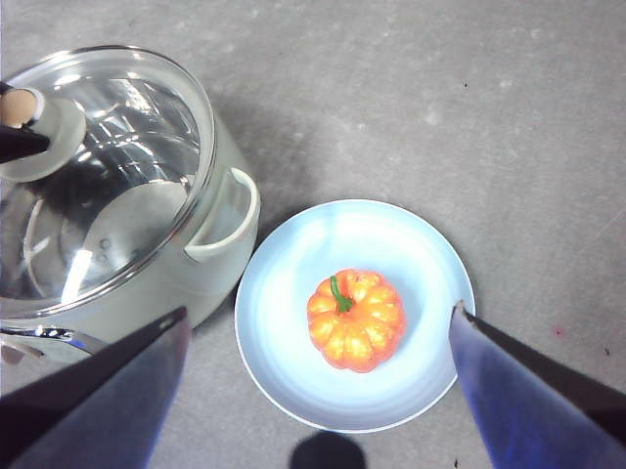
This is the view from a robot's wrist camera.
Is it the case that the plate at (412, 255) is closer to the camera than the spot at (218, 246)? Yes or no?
No

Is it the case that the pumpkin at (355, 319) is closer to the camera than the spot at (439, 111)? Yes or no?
Yes

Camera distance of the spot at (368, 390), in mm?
359 millimeters

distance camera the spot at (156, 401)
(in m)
0.107 meters

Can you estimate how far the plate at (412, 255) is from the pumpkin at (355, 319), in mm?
101 millimeters

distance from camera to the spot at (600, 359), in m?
0.348 meters

